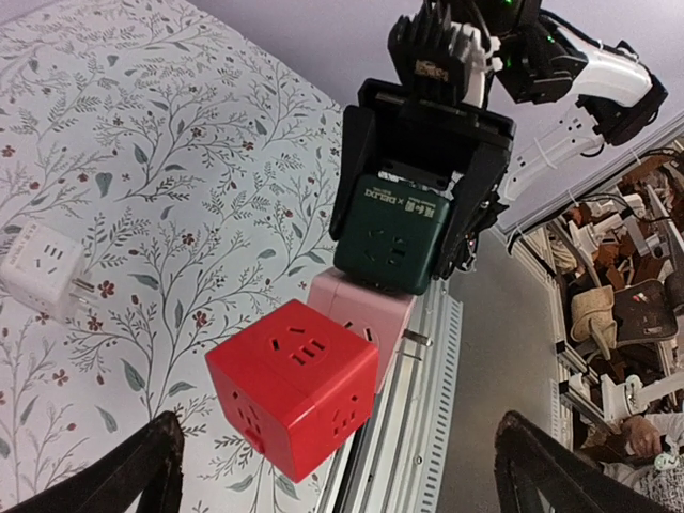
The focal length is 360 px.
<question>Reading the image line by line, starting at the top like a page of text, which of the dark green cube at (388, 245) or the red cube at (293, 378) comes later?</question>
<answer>The red cube.</answer>
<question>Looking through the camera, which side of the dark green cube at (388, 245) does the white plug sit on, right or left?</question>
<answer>Left.</answer>
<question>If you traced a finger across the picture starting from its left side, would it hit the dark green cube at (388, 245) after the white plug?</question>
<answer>Yes.</answer>
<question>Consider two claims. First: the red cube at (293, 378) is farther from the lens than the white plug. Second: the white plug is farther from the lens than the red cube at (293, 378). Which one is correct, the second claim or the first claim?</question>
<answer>The second claim.</answer>
